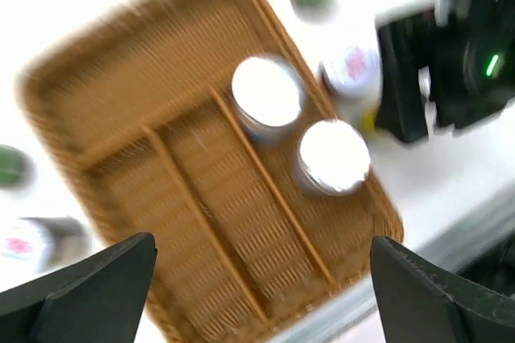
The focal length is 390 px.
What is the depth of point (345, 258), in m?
0.495
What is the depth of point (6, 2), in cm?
47.7
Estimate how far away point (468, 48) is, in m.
0.260
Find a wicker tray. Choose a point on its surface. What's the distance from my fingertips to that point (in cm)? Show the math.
Where the fingertips would meet: at (260, 243), depth ≈ 14.9 cm
Wicker tray: at (128, 107), depth ≈ 48.2 cm
Forward = object depth - fingertip depth = 48.2 - 14.9 = 33.3 cm
Right of the fingertips ≈ -17.6 cm
Down from the fingertips ≈ -13.2 cm
Straight-line distance = √(forward² + right² + down²) = √(33.3² + (-17.6)² + (-13.2)²) = 39.9 cm
